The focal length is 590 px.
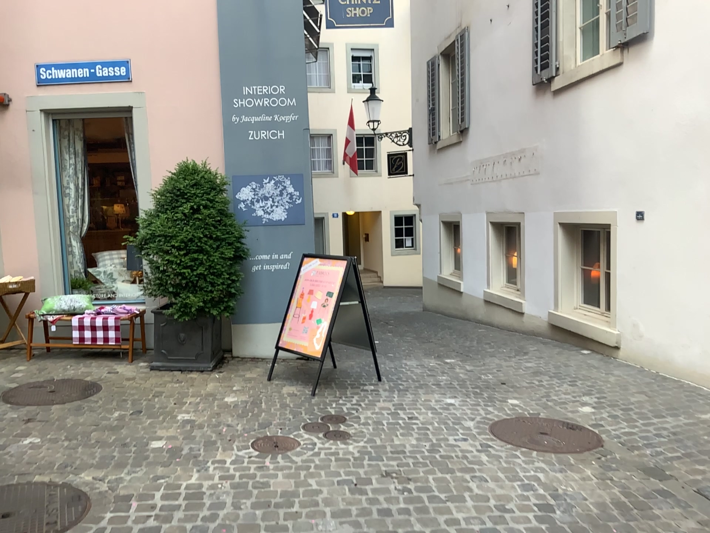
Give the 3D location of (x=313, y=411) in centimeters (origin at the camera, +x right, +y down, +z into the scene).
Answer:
(-26, 104, 428)

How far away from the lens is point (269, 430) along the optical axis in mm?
3865

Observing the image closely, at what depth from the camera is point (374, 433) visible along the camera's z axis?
3.86m

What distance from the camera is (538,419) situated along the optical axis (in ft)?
13.8

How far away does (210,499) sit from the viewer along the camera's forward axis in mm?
2863

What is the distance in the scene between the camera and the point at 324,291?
4.86 meters

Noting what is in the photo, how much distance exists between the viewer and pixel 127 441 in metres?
3.60

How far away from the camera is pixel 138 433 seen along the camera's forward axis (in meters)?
3.74

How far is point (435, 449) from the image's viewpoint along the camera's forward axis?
3588 mm

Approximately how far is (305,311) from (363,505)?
232cm

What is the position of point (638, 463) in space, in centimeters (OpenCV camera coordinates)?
(166, 113, 341)

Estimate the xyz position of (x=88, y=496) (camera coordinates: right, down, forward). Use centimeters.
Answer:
(-126, 112, 287)

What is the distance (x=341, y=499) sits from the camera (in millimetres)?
2898

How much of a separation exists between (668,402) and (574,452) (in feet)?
4.22
